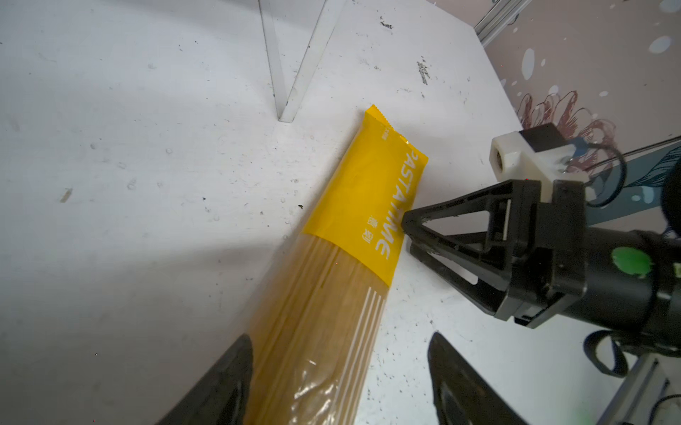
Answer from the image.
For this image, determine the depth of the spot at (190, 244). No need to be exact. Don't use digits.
Fifteen centimetres
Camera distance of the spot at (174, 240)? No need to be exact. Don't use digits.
Fifteen centimetres
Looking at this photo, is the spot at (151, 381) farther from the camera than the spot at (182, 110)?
No
